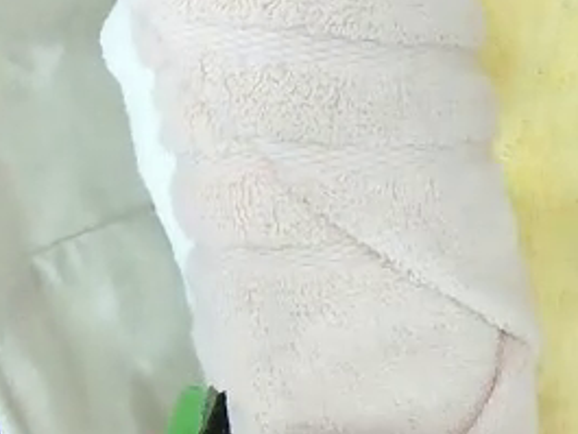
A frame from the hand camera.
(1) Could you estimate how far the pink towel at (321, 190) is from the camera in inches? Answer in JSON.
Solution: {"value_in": 5.6}
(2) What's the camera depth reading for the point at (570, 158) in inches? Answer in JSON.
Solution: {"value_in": 7.0}
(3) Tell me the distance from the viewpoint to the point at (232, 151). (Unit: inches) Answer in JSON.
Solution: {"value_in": 5.6}
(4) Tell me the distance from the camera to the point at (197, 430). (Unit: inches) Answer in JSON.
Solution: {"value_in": 5.0}
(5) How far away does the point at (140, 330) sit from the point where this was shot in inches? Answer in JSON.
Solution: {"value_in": 11.7}
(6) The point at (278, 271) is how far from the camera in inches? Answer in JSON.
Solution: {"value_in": 5.7}
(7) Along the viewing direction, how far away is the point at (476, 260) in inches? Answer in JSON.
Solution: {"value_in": 5.7}
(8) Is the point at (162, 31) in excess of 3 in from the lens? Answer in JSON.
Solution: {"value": true}
